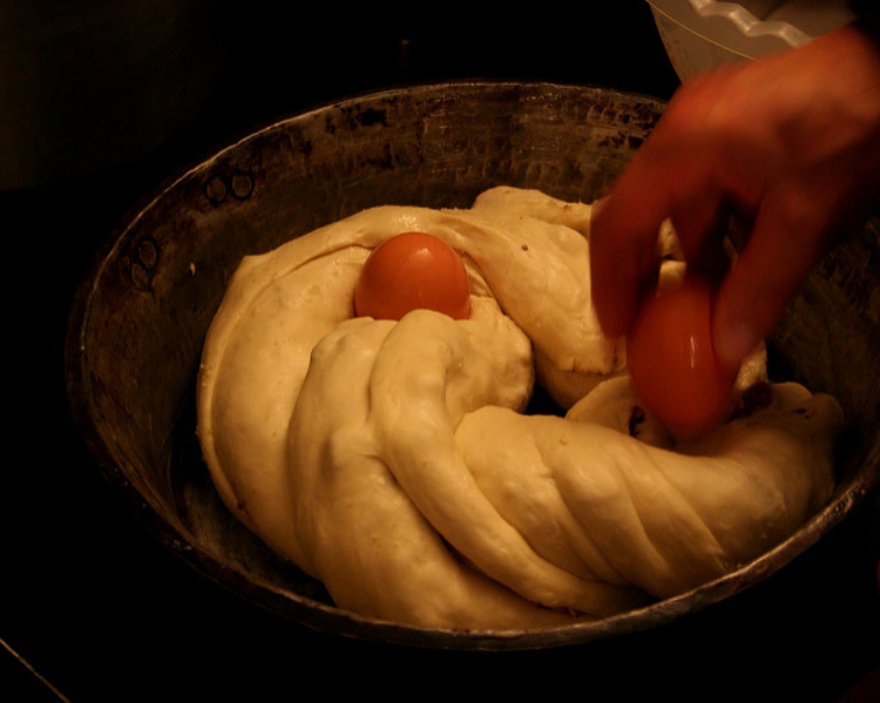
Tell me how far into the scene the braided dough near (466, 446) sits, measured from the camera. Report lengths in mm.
Its depth is about 507mm.
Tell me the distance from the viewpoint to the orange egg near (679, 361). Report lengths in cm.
Close to 48.4cm.
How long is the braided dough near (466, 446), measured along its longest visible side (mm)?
around 239mm
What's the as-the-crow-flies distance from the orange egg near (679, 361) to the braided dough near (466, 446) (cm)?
Somewhere around 8.7cm.
